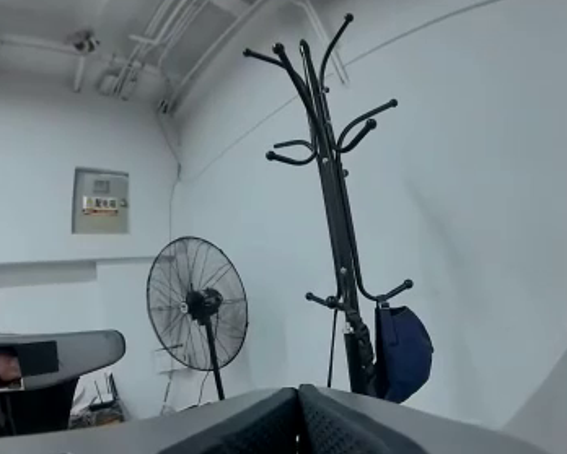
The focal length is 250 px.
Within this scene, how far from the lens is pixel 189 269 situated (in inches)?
56.28

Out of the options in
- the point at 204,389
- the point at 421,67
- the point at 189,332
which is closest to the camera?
the point at 421,67

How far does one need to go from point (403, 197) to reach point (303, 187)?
0.561 m

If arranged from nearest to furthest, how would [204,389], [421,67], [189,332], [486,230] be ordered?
[486,230] < [421,67] < [189,332] < [204,389]

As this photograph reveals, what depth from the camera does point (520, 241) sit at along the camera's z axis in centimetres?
67.8

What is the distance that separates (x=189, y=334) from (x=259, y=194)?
994mm

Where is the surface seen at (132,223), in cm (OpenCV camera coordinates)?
(-136.7, -6.1, 208.5)

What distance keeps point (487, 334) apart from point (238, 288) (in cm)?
127.1

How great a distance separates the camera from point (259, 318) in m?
1.524

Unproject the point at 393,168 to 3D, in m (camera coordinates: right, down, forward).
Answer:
(0.481, -0.269, 1.042)

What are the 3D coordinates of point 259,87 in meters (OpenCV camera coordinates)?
(-0.177, -1.042, 1.756)

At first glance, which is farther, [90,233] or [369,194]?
[90,233]

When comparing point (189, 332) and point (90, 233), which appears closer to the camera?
point (189, 332)

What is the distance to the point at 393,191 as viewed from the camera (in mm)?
1032

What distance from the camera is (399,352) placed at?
431mm

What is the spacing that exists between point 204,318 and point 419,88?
1660 millimetres

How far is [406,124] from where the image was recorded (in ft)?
3.355

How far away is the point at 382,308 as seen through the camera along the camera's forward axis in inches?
19.22

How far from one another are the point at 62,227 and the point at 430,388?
8.692 feet

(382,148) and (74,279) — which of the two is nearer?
(382,148)

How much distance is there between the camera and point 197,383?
2.058m

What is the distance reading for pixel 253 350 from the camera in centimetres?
154.0

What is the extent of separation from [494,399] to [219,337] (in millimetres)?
1464
